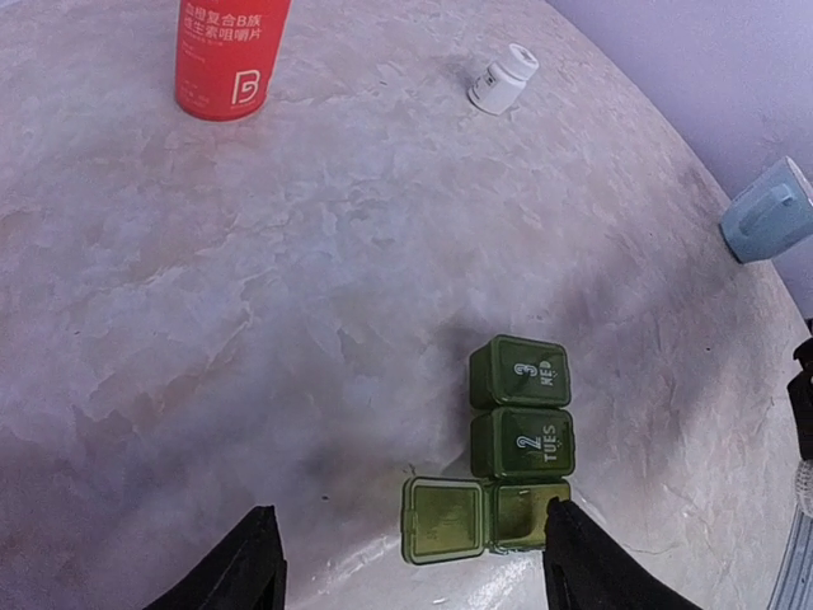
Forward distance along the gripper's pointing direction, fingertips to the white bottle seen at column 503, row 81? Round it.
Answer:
10 in
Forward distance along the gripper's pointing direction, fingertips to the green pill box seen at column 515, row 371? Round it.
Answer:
3 in
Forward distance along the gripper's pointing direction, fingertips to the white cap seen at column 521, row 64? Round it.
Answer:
10 in
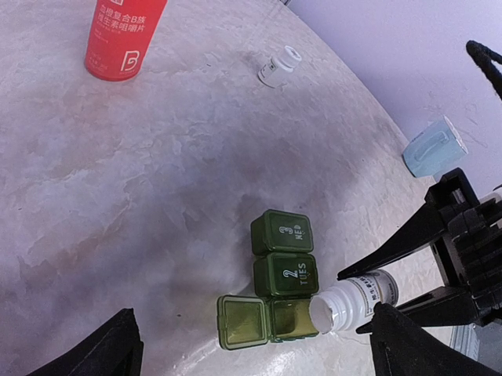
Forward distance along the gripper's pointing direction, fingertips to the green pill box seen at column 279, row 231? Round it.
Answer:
3 in
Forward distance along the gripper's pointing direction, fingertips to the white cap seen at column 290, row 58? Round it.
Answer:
10 in
